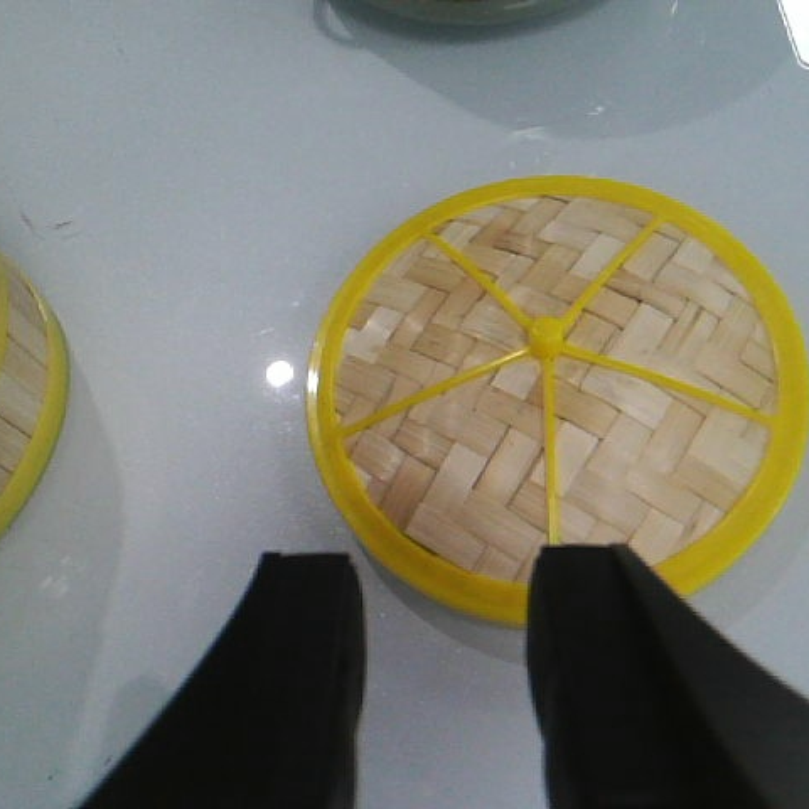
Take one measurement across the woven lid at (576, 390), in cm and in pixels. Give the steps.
Real size ~ 21.6 cm
Opposite edges: (312, 438), (803, 349)
Apparent size = sqrt((803 - 312)**2 + (438 - 349)**2) = 499 px
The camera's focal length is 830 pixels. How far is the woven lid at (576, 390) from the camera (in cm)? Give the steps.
Depth = focal length * real size / apparent size = 830 * 21.6 / 499 = 35.9 cm
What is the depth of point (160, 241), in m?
0.451
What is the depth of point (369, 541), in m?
0.342
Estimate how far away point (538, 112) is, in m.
0.465
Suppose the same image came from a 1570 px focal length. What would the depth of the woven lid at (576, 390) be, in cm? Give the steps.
Depth = focal length * real size / apparent size = 1570 * 21.6 / 499 = 68.0 cm
